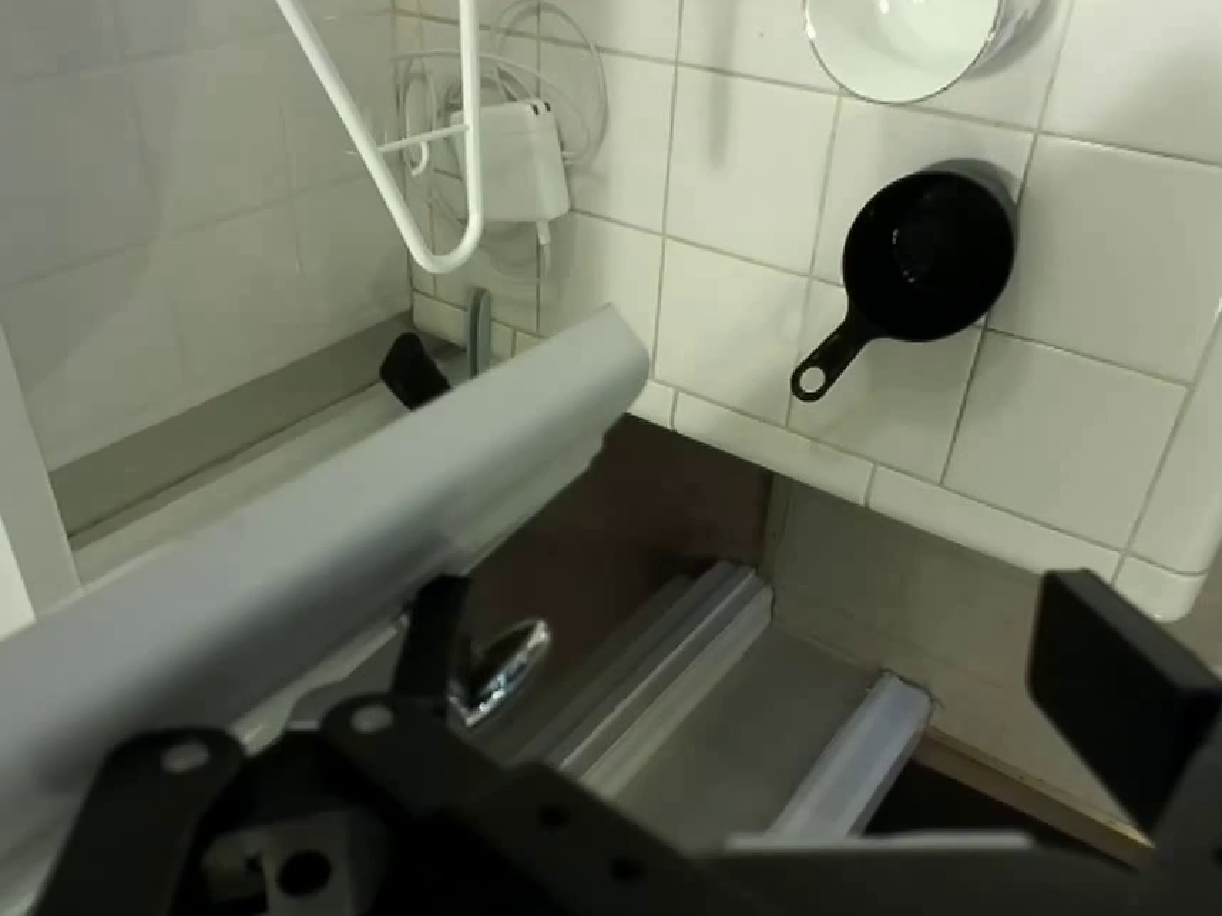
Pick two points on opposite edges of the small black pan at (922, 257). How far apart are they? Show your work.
Real size: about 8.4 cm
Edge pixels: (863, 206), (928, 342)
Apparent size = sqrt((928 - 863)^2 + (342 - 206)^2) = 151 px
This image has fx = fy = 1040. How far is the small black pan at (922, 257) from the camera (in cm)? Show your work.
Depth = focal length * real size / apparent size = 1040 * 8.4 / 151 = 57.9 cm
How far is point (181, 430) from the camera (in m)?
0.77
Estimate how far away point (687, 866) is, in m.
0.09
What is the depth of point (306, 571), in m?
0.13
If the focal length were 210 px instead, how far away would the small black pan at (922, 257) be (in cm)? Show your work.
Depth = focal length * real size / apparent size = 210 * 8.4 / 151 = 11.7 cm
